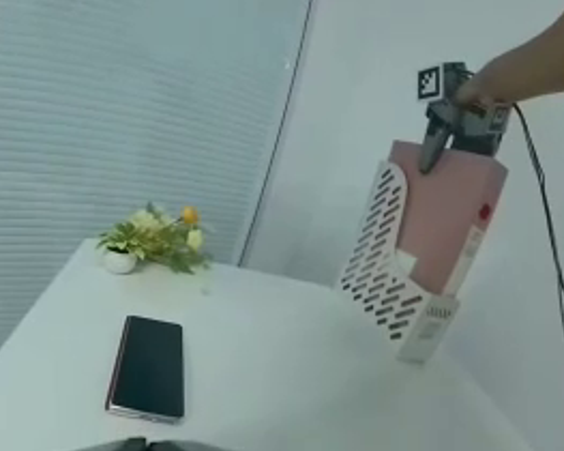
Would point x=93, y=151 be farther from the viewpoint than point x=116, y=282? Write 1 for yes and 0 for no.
1
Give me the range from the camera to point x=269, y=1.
0.886 meters.
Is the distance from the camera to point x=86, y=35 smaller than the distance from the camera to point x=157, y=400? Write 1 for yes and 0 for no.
0
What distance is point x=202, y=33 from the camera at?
0.780 meters.
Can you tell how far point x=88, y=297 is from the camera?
0.390 meters.
